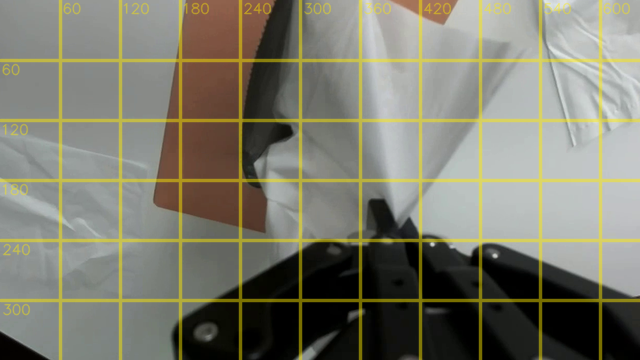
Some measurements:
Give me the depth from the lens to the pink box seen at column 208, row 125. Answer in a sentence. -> The z-distance from the camera to the pink box seen at column 208, row 125 is 20.7 cm.
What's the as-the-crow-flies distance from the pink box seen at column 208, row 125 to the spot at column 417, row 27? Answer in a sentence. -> The distance of the pink box seen at column 208, row 125 from the spot at column 417, row 27 is about 11.9 cm.
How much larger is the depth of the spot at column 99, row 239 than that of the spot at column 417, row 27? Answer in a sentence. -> How much farther the spot at column 99, row 239 is than the spot at column 417, row 27 from the camera: 29.1 cm.
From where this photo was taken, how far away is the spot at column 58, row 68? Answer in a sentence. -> The range from the camera to the spot at column 58, row 68 is 31.4 cm.
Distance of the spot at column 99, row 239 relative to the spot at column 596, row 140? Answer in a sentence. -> The Euclidean distance from the spot at column 596, row 140 to the spot at column 99, row 239 measures 53.7 cm.
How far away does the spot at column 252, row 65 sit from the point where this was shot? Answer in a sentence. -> The spot at column 252, row 65 has a depth from the camera of 18.5 cm.
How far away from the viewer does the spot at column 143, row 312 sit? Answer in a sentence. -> As far as I can tell, the spot at column 143, row 312 is 52.5 cm from the camera.
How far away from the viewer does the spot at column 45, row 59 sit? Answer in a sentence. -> The camera sees the spot at column 45, row 59 at a depth of 30.9 cm.
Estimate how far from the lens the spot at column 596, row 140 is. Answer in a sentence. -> The distance from the camera to the spot at column 596, row 140 comes out to 37.2 cm.
